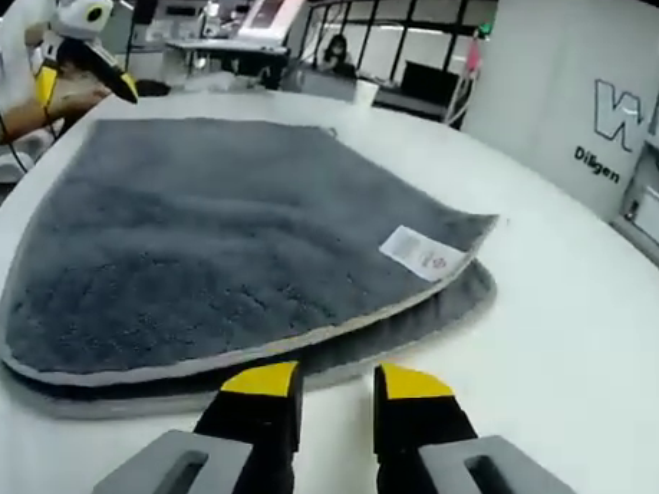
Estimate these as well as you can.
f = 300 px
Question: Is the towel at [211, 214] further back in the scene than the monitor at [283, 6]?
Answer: No.

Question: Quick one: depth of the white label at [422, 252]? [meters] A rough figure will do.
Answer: ~0.20 m.

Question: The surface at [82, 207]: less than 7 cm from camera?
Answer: No.

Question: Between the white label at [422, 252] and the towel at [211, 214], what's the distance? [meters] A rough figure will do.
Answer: ~0.14 m.

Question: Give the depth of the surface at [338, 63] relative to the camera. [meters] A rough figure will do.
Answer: ~2.92 m.

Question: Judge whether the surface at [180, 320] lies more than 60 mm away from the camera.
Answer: Yes.

